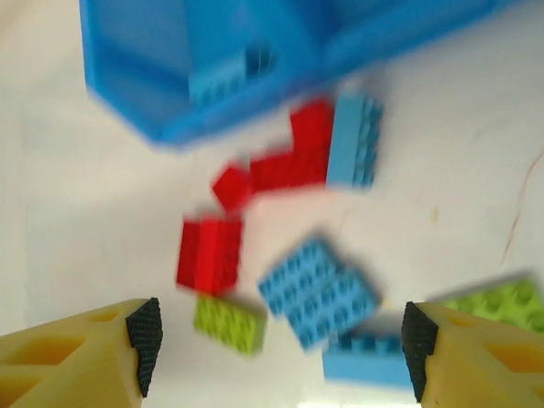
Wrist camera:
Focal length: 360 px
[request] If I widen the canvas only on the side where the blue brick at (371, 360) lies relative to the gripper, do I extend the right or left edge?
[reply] right
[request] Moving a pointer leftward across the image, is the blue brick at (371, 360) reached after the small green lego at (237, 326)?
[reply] no
